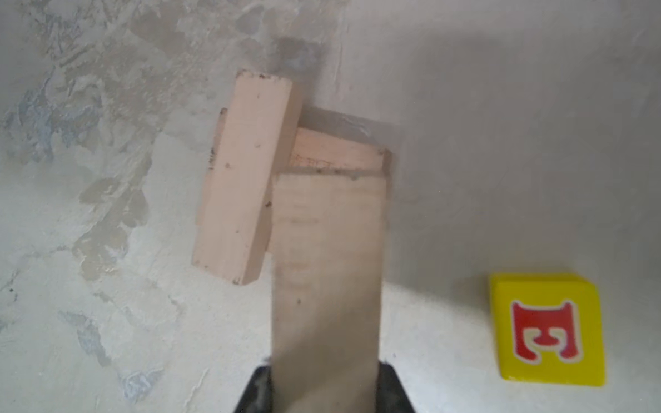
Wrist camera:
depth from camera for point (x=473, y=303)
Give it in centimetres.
14.5
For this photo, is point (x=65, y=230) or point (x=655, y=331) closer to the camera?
point (x=655, y=331)
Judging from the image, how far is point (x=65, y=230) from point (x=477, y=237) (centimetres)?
21.5
